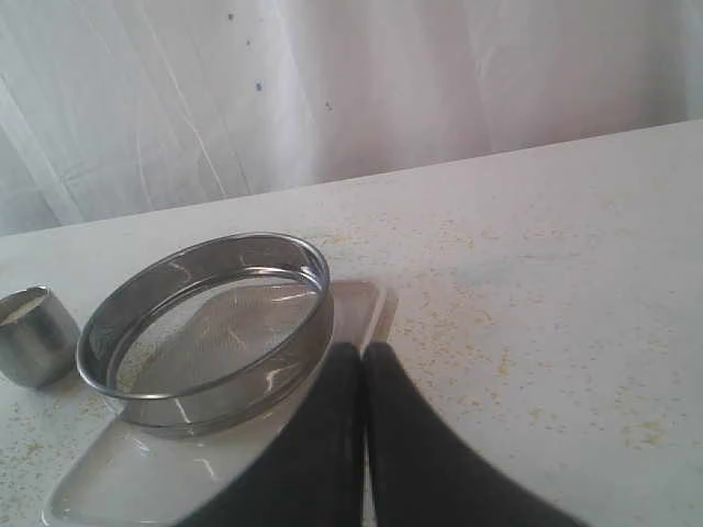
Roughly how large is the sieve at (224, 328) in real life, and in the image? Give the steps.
Physical size ≈ 18.3 cm
Endpoints: (99, 391), (329, 276)
Apparent size = √((329 - 99)² + (391 - 276)²) = 257 px
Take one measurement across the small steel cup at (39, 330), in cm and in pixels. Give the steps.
Physical size ≈ 9.1 cm
Endpoints: (39, 287), (39, 385)
Apparent size = 385 - 287 = 98 px
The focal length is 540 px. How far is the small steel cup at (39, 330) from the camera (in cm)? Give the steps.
Depth = focal length · physical size / apparent size = 540 · 9.1 / 98 = 50.1 cm
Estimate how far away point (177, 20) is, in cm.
81.8
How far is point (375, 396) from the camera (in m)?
0.091
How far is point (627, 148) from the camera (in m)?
0.627
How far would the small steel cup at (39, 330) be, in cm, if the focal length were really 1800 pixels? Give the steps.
Depth = focal length · physical size / apparent size = 1800 · 9.1 / 98 = 167.1 cm
